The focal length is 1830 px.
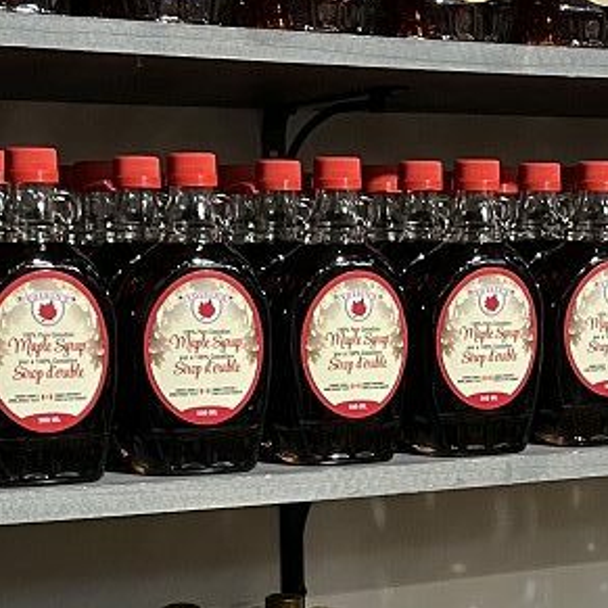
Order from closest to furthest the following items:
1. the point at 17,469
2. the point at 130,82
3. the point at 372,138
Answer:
the point at 17,469
the point at 130,82
the point at 372,138

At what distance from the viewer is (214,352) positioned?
1.47 m

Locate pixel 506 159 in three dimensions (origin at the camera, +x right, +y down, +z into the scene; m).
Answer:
(0.23, -0.16, 2.07)

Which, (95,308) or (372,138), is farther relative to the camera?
(372,138)

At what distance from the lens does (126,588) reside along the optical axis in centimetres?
184

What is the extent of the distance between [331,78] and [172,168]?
297 millimetres

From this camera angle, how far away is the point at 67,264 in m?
1.40

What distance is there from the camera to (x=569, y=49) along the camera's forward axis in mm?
1641

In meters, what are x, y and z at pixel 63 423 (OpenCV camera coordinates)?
(-0.18, 0.09, 1.40)

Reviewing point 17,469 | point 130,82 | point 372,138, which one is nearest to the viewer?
point 17,469

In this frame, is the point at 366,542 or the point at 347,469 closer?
the point at 347,469

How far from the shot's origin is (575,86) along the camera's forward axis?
177 cm

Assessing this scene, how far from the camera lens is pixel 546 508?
2146mm

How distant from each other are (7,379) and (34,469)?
73mm

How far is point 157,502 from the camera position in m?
1.40

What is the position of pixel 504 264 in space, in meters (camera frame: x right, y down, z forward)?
(0.18, -0.04, 1.62)

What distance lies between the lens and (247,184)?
1.52m

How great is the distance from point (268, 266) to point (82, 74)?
235 millimetres

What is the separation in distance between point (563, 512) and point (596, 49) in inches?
26.6

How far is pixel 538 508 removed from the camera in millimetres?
2140

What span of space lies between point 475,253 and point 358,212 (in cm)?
11

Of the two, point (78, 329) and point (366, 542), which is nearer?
point (78, 329)

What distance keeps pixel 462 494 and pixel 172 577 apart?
385 mm
